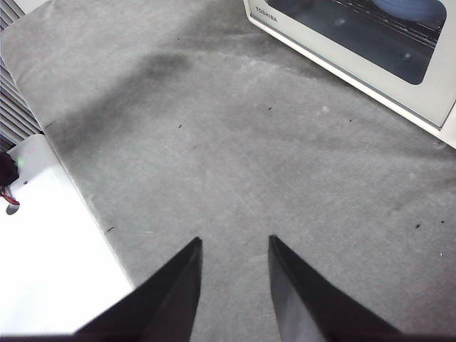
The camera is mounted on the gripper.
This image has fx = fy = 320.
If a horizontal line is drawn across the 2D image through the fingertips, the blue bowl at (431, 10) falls above it.
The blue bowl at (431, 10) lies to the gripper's right.
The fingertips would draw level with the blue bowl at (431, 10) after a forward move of 6 inches.
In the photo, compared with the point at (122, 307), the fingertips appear higher.
